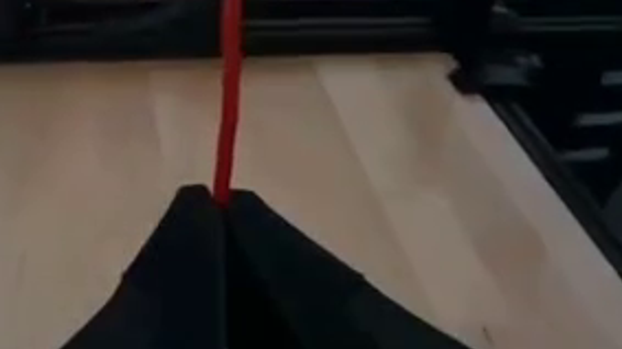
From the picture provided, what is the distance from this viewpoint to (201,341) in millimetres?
63

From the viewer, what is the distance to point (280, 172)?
1.504 feet

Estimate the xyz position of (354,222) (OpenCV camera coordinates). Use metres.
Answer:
(0.023, 0.028, 0.438)

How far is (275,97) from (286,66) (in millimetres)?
41

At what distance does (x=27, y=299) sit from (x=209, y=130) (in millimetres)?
174

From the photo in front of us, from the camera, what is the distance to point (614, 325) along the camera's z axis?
41.7 centimetres

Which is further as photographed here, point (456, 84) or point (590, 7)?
point (590, 7)

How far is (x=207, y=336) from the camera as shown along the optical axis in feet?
0.211

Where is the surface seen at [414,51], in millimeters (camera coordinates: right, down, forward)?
(80, -99, 588)

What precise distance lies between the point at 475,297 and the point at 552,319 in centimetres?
3.9

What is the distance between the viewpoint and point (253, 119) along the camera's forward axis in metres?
0.494

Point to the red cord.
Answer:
(223,174)

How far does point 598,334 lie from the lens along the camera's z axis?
1.350 feet

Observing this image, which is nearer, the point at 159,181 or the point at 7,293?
the point at 7,293

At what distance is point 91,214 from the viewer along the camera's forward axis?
0.405 metres

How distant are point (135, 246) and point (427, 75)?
0.914 ft

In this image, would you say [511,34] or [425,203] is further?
[511,34]

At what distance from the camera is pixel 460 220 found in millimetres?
455
